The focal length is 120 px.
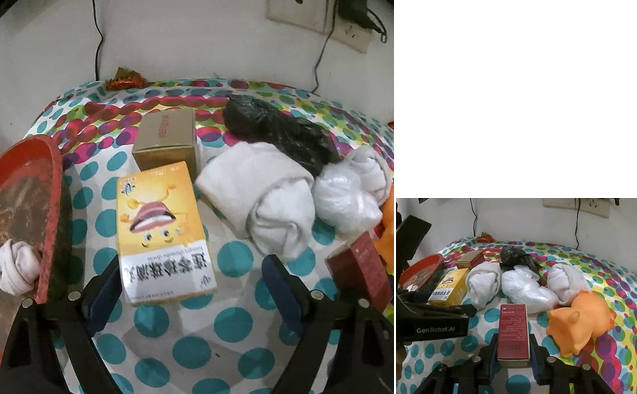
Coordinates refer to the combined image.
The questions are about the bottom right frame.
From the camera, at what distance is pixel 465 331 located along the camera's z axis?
0.095 meters

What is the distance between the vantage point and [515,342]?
98 millimetres

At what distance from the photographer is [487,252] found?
31.5cm

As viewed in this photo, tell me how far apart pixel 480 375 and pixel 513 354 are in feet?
0.118

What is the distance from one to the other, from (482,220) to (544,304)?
0.401 meters

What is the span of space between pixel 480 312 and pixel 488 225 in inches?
13.73

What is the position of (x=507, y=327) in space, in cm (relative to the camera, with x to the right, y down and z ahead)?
(-0.9, 3.0, 10.9)

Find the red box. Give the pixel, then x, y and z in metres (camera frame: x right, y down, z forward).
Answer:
(513, 330), at (-0.003, 0.032, 0.106)

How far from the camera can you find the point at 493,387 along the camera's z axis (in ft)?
0.301

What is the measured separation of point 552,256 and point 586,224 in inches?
5.32

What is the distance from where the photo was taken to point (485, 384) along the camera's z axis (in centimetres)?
5.9

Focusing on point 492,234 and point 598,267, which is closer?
point 598,267

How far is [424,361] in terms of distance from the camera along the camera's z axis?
0.363ft

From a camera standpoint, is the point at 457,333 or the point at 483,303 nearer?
the point at 457,333

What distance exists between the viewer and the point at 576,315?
0.081 meters

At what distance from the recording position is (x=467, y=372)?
0.187ft

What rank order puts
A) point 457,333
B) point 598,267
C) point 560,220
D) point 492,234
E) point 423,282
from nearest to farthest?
point 457,333
point 423,282
point 598,267
point 560,220
point 492,234

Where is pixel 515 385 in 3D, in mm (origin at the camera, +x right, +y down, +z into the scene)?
(-1, 89, 92)
